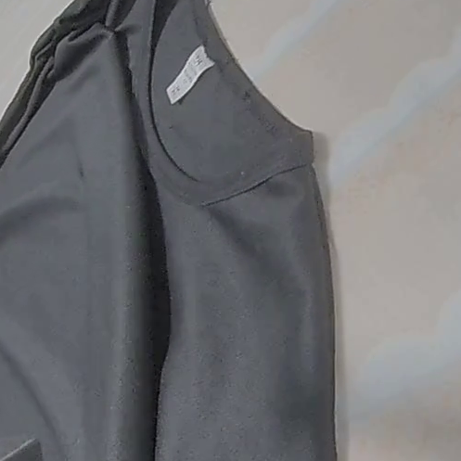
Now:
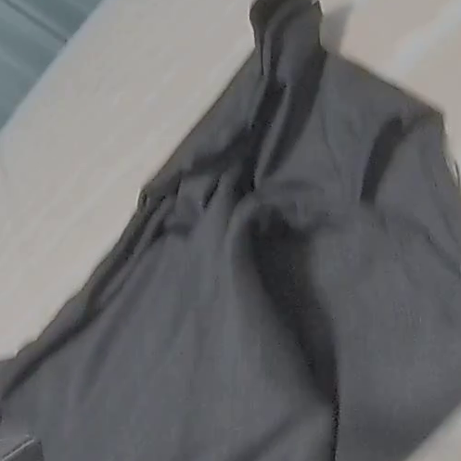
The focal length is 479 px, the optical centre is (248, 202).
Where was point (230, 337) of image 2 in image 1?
[79, 125]
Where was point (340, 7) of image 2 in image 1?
out of view
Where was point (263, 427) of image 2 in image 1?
[93, 166]
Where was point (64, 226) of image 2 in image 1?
out of view
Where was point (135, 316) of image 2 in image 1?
[28, 143]
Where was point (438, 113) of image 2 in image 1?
out of view
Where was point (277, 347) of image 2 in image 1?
[103, 119]
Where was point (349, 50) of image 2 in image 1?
out of view
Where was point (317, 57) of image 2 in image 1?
out of view
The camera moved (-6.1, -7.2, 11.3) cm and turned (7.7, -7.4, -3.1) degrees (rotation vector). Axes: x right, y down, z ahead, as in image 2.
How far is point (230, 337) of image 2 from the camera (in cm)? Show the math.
In image 1: (79, 125)
Lens distortion: too large to triangulate
Depth ≈ 20.6 cm
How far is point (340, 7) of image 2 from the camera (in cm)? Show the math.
In image 1: out of view, so can't triangulate
Depth ≈ 28.3 cm
